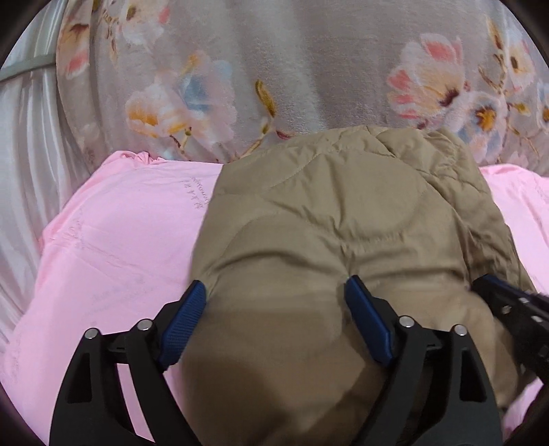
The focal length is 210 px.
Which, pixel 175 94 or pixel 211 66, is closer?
pixel 211 66

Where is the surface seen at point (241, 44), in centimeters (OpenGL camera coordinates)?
(-5.2, 28.4, -24.5)

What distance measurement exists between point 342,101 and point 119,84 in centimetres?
46.3

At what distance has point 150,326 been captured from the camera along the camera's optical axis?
2.57 inches

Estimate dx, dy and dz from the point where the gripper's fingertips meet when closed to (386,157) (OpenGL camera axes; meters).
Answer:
(0.097, 0.090, -0.027)

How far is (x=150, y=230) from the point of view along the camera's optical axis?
0.256 metres

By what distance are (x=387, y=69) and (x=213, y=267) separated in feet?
1.220

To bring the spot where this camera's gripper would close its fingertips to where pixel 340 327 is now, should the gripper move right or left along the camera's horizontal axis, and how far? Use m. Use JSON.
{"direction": "right", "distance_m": 0.034}

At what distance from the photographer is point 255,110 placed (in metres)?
0.326

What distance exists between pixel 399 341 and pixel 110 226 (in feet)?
1.188

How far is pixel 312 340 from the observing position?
9.1 centimetres

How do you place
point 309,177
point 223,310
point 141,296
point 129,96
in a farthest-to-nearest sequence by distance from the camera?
point 129,96 → point 141,296 → point 309,177 → point 223,310

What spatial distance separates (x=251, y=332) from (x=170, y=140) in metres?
0.422

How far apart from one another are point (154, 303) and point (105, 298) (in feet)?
0.262

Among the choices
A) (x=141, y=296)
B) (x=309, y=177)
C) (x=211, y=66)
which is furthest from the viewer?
(x=211, y=66)

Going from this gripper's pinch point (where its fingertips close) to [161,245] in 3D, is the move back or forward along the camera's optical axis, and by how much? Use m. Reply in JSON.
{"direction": "forward", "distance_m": 0.108}

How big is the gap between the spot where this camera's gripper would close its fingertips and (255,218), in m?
0.042

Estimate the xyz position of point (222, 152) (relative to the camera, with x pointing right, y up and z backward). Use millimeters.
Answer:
(-101, 137, -391)

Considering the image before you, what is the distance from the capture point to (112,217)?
0.882 ft

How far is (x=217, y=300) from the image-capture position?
0.114 meters

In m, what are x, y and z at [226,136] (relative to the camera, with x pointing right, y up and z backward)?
(-0.088, 0.161, -0.366)

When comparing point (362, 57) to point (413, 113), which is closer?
point (362, 57)

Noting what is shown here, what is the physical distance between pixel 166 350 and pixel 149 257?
19.6cm

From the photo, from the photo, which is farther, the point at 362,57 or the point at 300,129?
the point at 300,129

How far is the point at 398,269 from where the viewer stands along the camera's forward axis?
0.352 ft

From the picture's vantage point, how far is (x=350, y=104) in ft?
0.970

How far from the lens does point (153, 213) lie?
28.1cm
